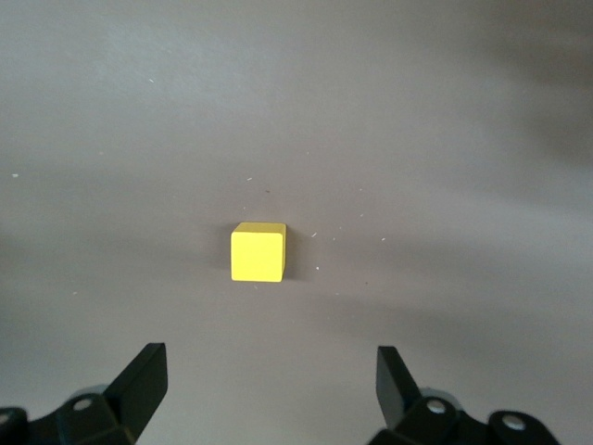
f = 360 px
point <400, 255> depth:
38.7 cm
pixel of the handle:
handle not visible
measured depth of point <433, 345>:
40.6 cm
